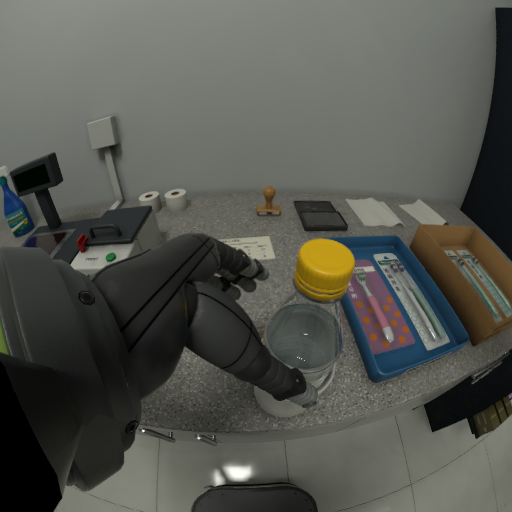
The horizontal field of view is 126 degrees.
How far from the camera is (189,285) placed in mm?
80

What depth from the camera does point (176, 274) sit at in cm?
7.5

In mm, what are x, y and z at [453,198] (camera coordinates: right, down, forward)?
(836, -243, 718)

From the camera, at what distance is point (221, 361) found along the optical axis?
79mm

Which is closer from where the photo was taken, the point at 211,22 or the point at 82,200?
the point at 211,22

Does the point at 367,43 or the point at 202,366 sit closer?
the point at 202,366

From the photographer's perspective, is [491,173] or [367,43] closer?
[367,43]

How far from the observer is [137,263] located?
0.07m

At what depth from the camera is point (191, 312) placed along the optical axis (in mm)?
74

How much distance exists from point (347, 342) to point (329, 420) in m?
0.12

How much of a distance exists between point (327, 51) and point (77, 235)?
2.575 ft

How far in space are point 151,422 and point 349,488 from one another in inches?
43.10

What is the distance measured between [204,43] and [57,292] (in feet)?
2.17

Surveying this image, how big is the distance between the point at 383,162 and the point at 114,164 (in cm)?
84.4

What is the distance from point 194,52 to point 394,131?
24.35 inches

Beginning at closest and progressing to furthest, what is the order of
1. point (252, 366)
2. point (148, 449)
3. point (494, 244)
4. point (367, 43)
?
point (252, 366), point (367, 43), point (494, 244), point (148, 449)

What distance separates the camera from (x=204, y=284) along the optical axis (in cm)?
8.2

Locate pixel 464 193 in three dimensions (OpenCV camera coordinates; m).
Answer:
(0.904, -0.271, 0.699)

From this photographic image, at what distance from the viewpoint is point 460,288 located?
318 millimetres

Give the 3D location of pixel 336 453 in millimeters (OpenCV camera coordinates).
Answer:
(379, 930, 774)

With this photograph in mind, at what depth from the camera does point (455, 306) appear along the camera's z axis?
329mm

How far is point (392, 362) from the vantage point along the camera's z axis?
0.902 ft

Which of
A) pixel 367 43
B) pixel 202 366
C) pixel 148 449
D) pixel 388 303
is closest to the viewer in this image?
pixel 202 366
